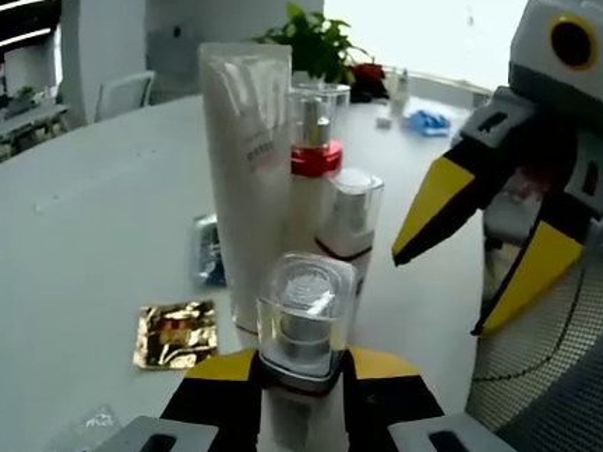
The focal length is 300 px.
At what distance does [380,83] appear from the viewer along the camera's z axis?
129.6 cm

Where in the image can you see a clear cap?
[304,307]

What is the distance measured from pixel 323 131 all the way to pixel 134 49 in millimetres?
2829

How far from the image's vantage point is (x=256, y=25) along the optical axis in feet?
6.856

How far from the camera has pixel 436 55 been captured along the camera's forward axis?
1.747 metres

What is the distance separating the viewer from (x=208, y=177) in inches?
16.93

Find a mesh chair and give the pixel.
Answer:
(570, 412)

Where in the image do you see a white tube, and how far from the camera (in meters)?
(249, 161), 0.114 meters

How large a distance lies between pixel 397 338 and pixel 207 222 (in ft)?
0.763

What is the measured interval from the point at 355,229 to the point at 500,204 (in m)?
1.439

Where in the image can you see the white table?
(25,260)

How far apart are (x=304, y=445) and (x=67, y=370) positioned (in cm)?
17.9

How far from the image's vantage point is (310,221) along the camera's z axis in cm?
16.0

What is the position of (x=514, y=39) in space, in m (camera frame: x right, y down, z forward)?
(0.117, -0.100, 0.105)

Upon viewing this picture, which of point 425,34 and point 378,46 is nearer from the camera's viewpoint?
point 425,34

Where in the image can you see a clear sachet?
[81,438]

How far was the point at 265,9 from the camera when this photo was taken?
1985 millimetres

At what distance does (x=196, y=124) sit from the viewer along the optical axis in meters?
0.712

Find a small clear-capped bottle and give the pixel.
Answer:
(349, 209)

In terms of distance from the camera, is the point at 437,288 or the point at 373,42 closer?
the point at 437,288

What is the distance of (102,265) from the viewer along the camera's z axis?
0.251 metres

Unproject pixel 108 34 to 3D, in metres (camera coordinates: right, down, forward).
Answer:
(-1.597, -1.607, 1.681)

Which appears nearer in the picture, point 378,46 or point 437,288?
point 437,288
